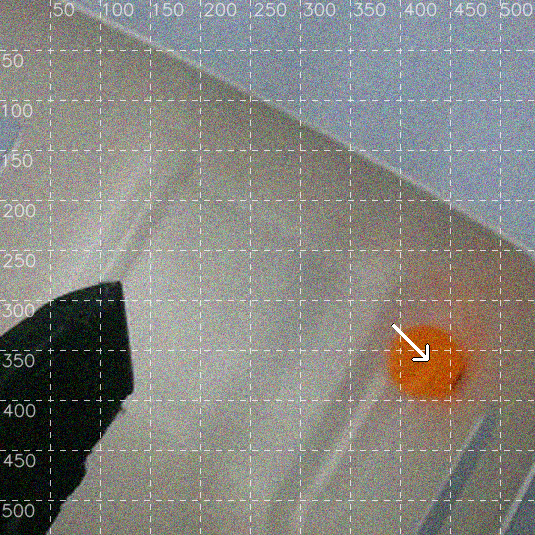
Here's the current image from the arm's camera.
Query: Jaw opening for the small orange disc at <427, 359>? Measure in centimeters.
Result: 4.3 centimetres
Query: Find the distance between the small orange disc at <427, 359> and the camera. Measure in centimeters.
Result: 26.7 centimetres
